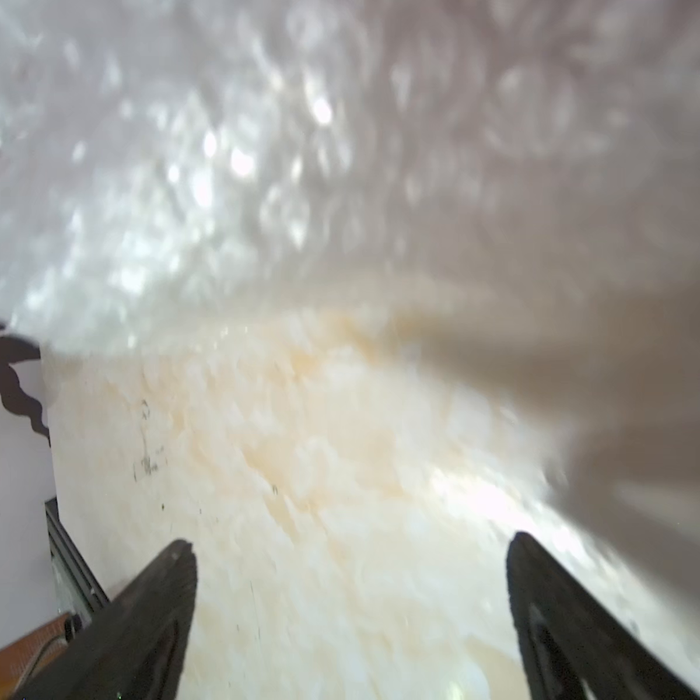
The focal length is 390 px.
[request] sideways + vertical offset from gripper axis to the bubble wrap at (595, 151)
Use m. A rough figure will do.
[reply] 0.06 m to the right, 0.08 m up
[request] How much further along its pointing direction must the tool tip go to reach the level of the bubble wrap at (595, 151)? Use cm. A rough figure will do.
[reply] About 4 cm
